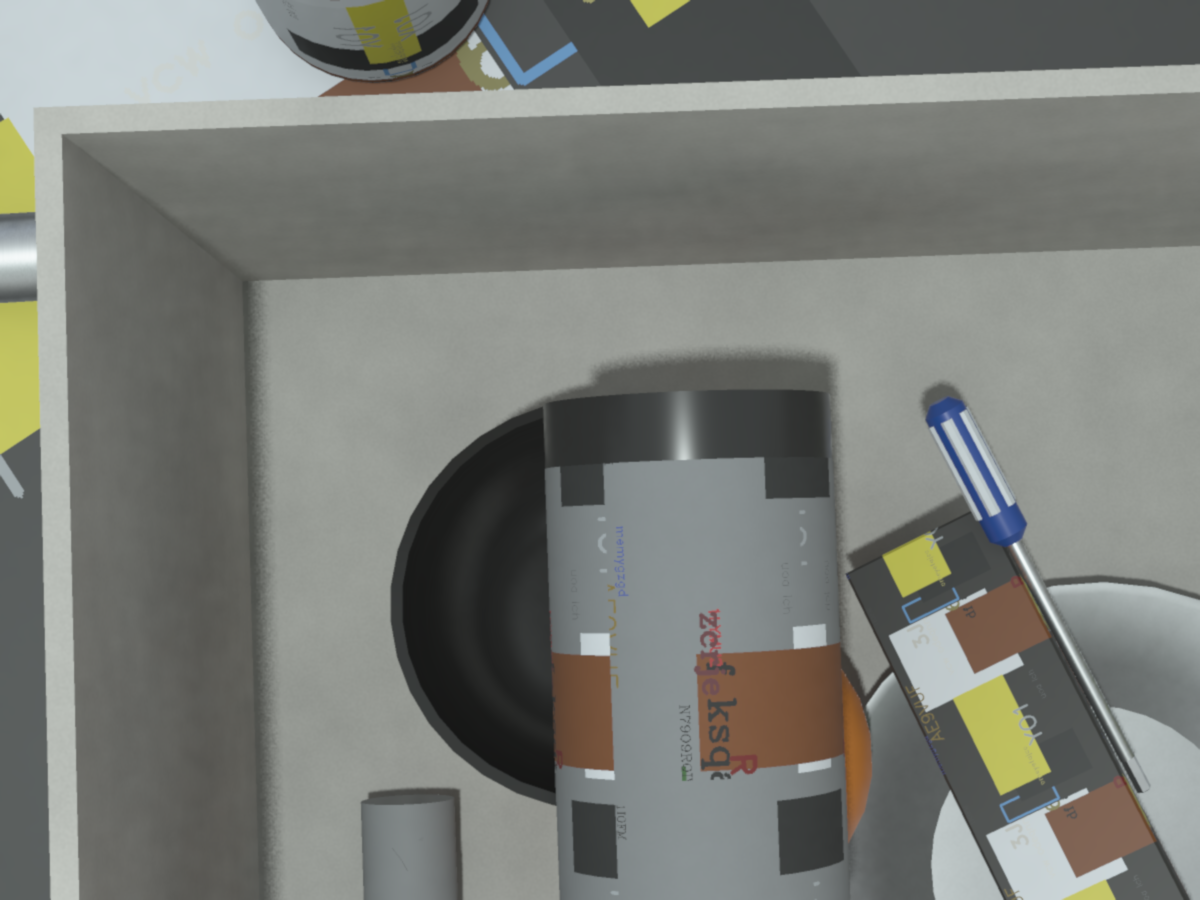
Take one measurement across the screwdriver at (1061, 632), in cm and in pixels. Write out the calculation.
Real size ≈ 12.1 cm
Opposite edges: (938, 400), (1145, 791)
Apparent size = √((1145 − 938)² + (791 − 400)²) = 442 px
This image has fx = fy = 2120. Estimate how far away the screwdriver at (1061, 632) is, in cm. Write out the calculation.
Depth = focal length × real size ÷ apparent size = 2120 × 12.1 ÷ 442 = 58.0 cm
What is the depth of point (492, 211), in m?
0.537
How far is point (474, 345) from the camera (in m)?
0.643
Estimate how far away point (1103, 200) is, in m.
0.555
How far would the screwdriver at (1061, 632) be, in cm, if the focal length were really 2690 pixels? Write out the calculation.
Depth = focal length × real size ÷ apparent size = 2690 × 12.1 ÷ 442 = 73.6 cm
